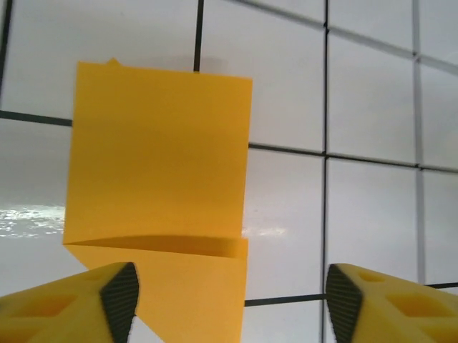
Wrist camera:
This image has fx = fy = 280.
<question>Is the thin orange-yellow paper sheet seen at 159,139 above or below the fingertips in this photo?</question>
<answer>Above.</answer>
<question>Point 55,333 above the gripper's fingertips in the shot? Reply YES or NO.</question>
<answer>NO.</answer>
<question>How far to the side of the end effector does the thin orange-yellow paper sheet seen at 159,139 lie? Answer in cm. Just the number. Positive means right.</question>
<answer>-4.0</answer>
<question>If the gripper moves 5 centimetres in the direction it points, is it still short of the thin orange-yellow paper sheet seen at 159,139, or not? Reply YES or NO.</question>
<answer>YES.</answer>
